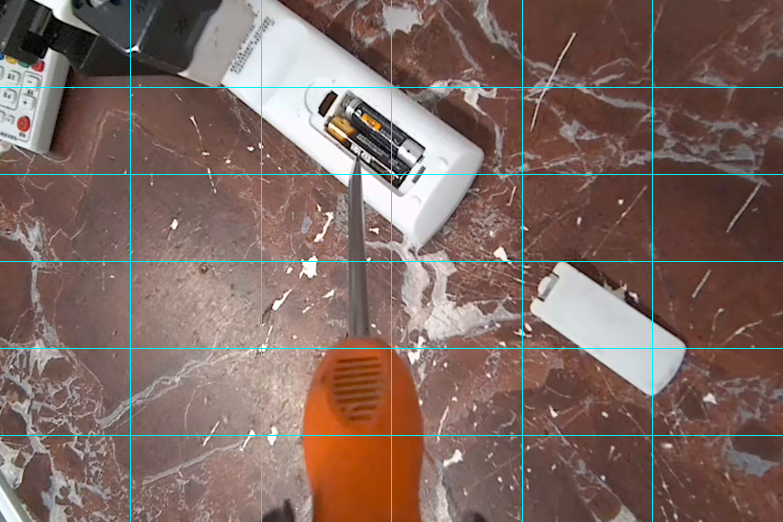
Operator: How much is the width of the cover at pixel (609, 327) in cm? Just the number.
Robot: 2.5
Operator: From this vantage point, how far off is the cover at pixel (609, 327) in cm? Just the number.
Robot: 24.1
